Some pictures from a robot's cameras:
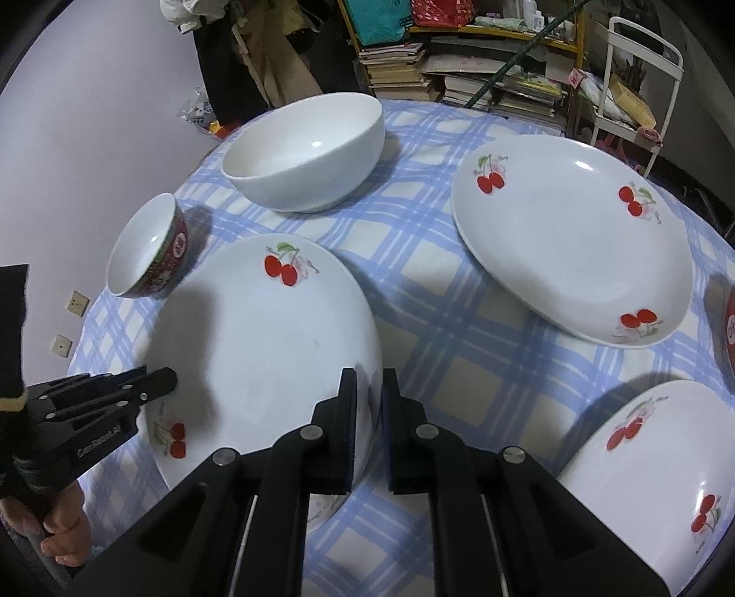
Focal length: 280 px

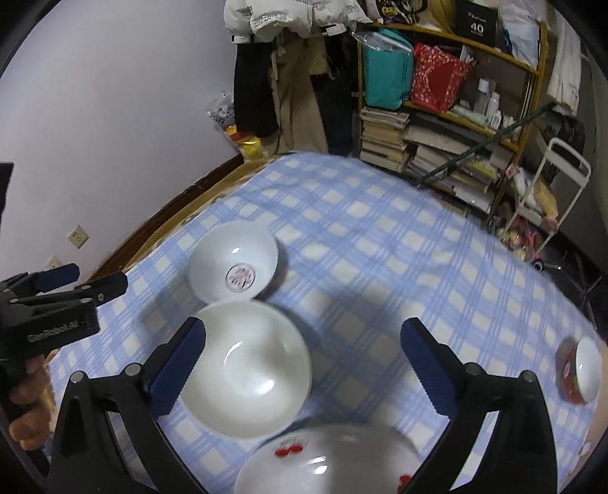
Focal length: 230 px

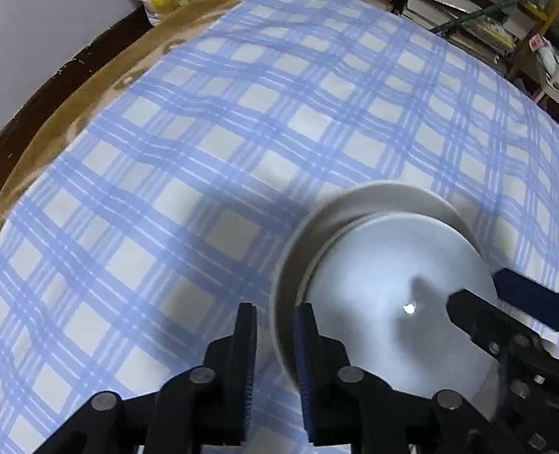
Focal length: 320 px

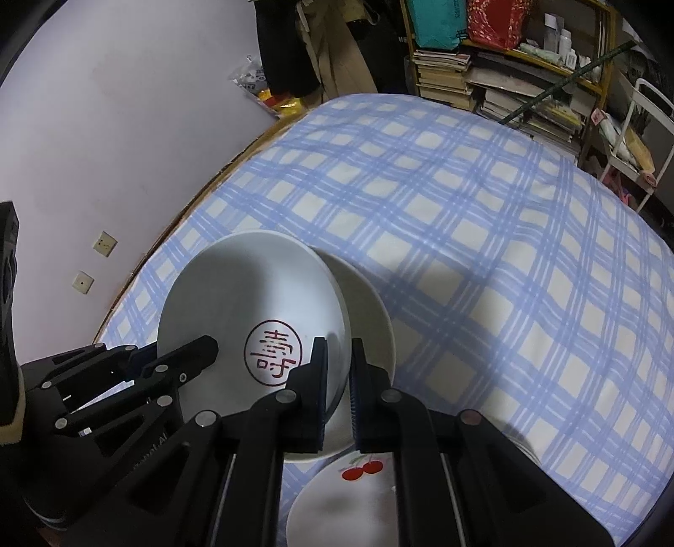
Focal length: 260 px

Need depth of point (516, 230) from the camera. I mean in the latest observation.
about 19.4 centimeters
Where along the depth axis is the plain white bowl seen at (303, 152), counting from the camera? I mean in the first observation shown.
about 23.7 centimeters
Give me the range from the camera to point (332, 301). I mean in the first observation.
about 15.6 centimeters
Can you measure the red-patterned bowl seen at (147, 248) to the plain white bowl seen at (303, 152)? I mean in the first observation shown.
about 20.4 centimeters
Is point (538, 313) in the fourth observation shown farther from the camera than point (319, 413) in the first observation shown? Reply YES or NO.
YES
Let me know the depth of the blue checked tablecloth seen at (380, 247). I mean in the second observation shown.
about 31.8 centimeters
